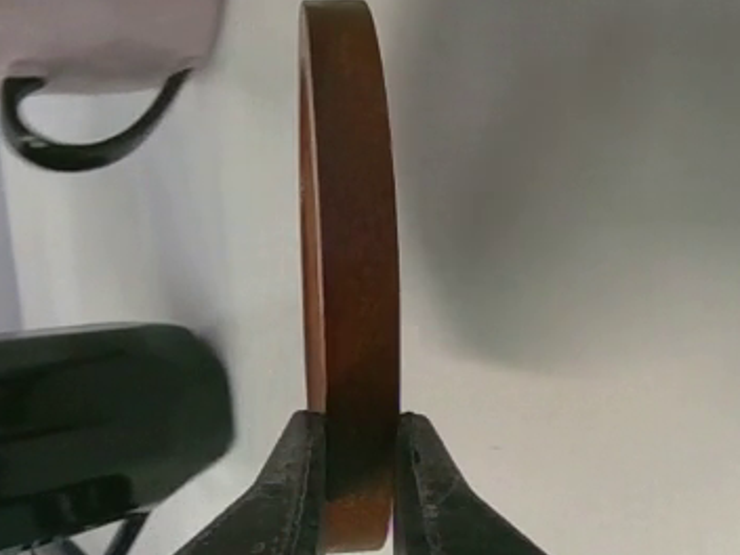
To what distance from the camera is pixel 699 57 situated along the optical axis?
0.17 metres

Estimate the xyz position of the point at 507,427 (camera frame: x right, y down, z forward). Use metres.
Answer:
(0.034, 0.038, 0.224)

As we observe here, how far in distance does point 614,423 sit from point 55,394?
20.6 centimetres

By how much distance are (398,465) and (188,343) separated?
0.795 ft

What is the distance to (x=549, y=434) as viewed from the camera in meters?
0.21

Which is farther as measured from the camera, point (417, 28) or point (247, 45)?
point (247, 45)

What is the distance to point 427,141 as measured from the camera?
23.8 cm

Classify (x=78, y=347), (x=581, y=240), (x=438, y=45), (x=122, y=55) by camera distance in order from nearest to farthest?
(x=581, y=240) < (x=438, y=45) < (x=122, y=55) < (x=78, y=347)

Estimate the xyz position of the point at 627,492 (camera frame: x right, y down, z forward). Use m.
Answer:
(0.056, 0.047, 0.193)

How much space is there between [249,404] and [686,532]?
203 mm

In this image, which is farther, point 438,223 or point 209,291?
point 209,291

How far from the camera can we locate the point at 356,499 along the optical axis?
0.14 m

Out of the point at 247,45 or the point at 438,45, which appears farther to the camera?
the point at 247,45

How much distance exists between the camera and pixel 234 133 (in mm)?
330

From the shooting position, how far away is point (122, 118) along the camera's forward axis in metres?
0.42

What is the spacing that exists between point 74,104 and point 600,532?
1.249 feet

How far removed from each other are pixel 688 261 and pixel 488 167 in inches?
2.37

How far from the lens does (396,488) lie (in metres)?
0.13

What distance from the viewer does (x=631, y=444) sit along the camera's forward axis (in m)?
0.19

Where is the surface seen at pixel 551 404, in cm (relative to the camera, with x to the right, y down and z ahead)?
(4.2, 3.0, 21.0)

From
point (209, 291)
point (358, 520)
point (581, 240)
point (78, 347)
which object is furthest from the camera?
point (209, 291)

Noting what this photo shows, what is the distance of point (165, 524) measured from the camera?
1.483 ft

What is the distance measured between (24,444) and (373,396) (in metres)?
0.21
